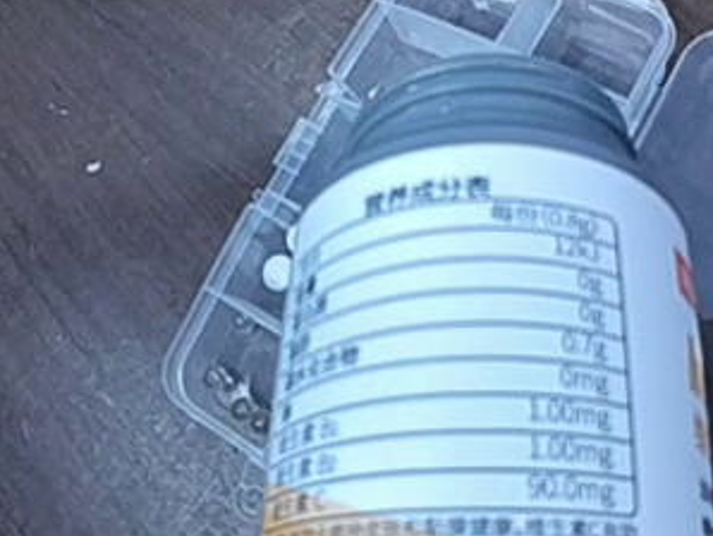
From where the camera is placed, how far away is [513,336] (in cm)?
7.3

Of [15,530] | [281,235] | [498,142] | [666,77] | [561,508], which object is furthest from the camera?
[15,530]

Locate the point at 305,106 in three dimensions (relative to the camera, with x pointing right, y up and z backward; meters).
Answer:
(-0.013, 0.040, -0.201)

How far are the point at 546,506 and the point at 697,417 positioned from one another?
0.075ft

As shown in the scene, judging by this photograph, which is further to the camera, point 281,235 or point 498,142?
point 281,235

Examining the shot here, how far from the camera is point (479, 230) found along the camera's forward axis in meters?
0.079

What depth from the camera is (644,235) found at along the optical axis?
3.26 inches

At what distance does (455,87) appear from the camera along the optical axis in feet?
0.312

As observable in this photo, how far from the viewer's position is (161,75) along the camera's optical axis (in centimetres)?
22.0

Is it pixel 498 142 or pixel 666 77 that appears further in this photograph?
pixel 666 77

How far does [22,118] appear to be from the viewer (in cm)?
23.6

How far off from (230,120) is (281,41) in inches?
0.96

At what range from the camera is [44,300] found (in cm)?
21.7

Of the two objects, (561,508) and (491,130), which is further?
(491,130)

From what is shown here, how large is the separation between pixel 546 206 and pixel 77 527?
0.547 ft

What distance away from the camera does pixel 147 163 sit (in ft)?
0.702

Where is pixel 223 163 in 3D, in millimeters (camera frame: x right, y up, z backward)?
(-34, 27, -205)

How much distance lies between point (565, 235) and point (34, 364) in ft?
0.578

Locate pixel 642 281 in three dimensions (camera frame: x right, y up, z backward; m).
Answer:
(0.029, -0.001, -0.079)

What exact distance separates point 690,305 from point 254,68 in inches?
5.92

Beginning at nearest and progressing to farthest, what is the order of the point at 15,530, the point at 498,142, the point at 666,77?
the point at 498,142
the point at 666,77
the point at 15,530

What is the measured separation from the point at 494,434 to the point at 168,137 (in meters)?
0.165

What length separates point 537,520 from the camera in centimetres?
6.4
